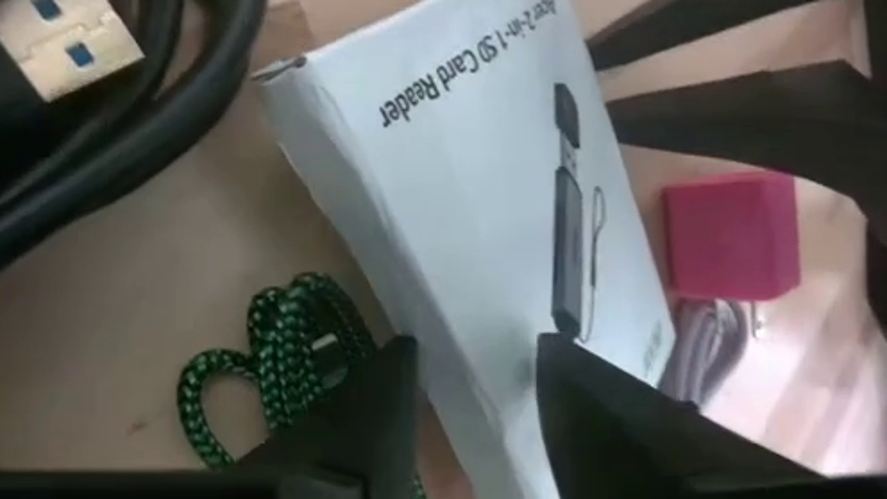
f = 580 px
- side-to-side offset of the pink-red block seen at (730, 211) from fingertips
In centimeters, please. A rough figure will do. Spell it out.
- Eight centimetres right
- What forward distance along the approach axis separates the fingertips from the pink-red block seen at (730, 211) in centimeters? A rough figure will do. Spell it out.
- Seven centimetres
- Is the gripper's aim off the box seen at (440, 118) by no more than 2.4 centimetres?
- No
